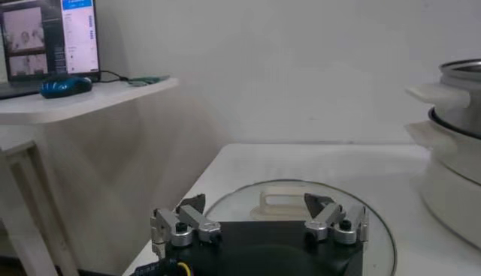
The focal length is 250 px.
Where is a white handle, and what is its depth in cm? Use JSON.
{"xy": [430, 137], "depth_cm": 33.4}
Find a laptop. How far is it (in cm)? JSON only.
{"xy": [49, 27], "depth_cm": 71.4}
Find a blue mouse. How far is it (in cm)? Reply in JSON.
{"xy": [62, 85], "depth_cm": 42.4}
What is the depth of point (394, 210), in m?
0.402
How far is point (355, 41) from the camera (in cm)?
59.2
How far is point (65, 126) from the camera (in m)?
0.902
